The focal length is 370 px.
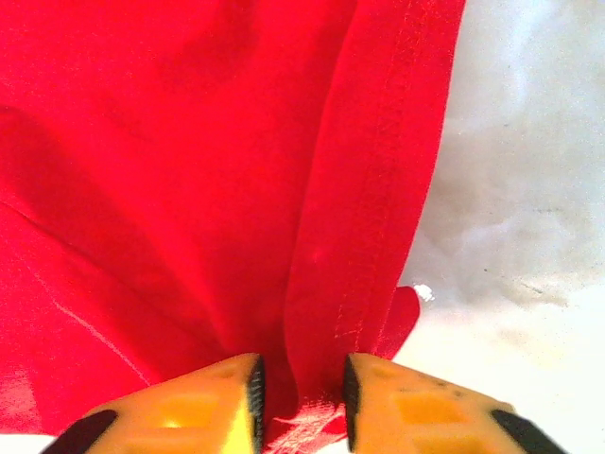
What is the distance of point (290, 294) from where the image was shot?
0.344ft

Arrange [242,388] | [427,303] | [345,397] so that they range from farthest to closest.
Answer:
[427,303] → [345,397] → [242,388]

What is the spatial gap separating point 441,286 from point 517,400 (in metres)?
0.052

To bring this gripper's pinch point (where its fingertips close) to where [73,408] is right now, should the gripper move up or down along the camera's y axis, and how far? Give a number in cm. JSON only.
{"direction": "down", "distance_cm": 2.3}

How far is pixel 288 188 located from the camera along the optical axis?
103 millimetres

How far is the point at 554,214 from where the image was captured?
0.110m

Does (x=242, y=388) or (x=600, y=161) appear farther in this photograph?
(x=600, y=161)

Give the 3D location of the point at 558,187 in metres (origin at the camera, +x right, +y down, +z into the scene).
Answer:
(0.075, -0.013, 0.108)

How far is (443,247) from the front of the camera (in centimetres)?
11.3

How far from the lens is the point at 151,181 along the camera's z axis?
4.07 inches

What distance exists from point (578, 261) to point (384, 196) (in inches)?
2.66

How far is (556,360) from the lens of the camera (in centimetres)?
12.2

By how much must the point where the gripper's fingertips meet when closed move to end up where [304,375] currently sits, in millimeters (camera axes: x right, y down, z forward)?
(0, 3, 5)

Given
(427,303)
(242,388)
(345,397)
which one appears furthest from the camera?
(427,303)

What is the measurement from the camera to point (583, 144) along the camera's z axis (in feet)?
0.342

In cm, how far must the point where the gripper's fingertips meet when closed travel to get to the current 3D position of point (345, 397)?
1.4

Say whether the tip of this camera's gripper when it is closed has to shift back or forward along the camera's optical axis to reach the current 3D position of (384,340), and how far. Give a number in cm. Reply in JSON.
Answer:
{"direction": "forward", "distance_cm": 2.0}

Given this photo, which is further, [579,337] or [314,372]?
[579,337]

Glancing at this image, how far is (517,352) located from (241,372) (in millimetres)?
95

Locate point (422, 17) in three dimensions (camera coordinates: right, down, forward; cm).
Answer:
(3.0, -5.3, 9.2)

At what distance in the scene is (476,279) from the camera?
116mm

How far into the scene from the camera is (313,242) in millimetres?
102

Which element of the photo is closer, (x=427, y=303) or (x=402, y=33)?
(x=402, y=33)

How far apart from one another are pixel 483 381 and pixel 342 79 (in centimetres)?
10.8

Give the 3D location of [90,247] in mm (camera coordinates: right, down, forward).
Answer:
(-61, 5, 107)

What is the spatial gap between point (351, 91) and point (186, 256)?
0.064 metres

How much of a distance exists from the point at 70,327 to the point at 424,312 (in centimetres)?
11.1
